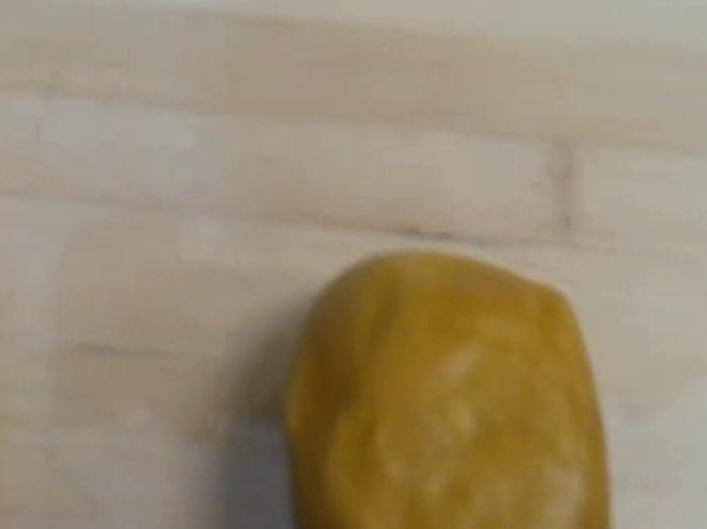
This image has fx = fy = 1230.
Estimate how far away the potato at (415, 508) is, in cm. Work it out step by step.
Actual size: about 5.5 cm
Edges: (295, 517), (607, 496)
Apparent size = sqrt((607 - 295)^2 + (517 - 496)^2) = 313 px
Distance from the camera = focal length * actual size / apparent size = 1230 * 5.5 / 313 = 21.6 cm
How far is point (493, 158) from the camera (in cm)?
27.3
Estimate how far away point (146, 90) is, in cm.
27.7
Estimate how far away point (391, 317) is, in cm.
22.4
